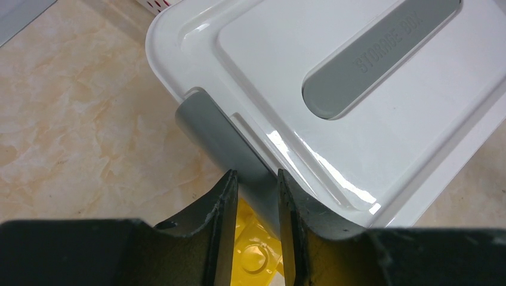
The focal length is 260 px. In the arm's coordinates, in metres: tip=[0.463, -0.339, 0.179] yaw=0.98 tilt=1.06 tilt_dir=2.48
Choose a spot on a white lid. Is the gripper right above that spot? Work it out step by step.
White lid: at (241, 49)
Where the gripper would land: (257, 176)
Gap right in the picture ≈ -0.012 m
Gap up in the picture ≈ 0.079 m
Picture right, in the arm's axes = (cos(yaw), sin(yaw)) = (cos(0.98), sin(0.98)) = (0.557, 0.830)
Picture up, in the arm's axes = (-sin(yaw), cos(yaw)) = (-0.830, 0.557)
Move = gap right * picture right + gap up * picture up = -0.012 * (0.557, 0.830) + 0.079 * (-0.830, 0.557) = (-0.072, 0.034) m
Target = tip + move = (0.463, -0.339) + (-0.072, 0.034) = (0.391, -0.305) m
Length of the move = sqrt((-0.072)^2 + 0.034^2) = 0.080 m
Lined up (within 0.02 m)? 0.080 >= 0.02, so no
